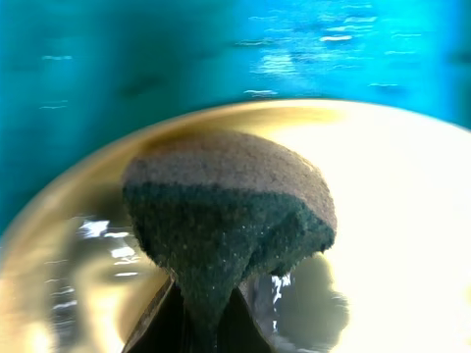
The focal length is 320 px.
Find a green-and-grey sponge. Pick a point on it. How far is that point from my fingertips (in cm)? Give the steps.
Where the fingertips would meet: pixel (198, 290), depth ≈ 9.5 cm
Green-and-grey sponge: pixel (231, 205), depth ≈ 6.7 cm
Forward = object depth - fingertip depth = 6.7 - 9.5 = -2.8 cm
Right of the fingertips ≈ 0.7 cm
Down from the fingertips ≈ -2.8 cm
Distance = sqrt(forward^2 + right^2 + down^2) = sqrt((-2.8)^2 + 0.7^2 + (-2.8)^2) = 4.0 cm
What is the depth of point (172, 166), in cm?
7.4
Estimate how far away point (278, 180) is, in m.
0.072
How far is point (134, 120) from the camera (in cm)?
8.6
